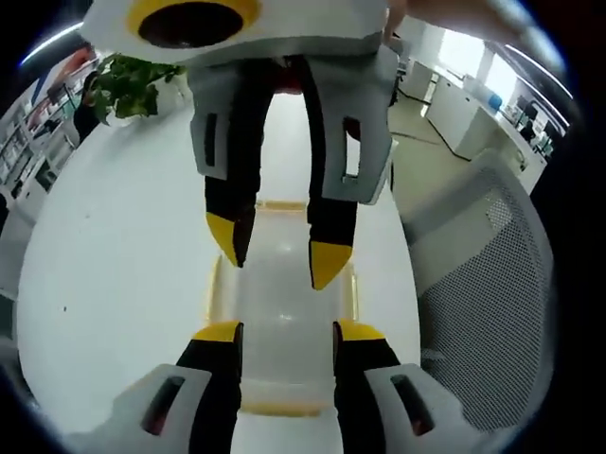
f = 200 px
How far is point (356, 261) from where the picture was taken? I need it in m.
0.232m.
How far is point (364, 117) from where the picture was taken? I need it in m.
0.061m.
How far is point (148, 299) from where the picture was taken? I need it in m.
0.196m.
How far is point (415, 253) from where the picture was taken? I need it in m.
0.261m.
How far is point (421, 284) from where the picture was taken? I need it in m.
0.240m.
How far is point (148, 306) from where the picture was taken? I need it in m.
0.191m.
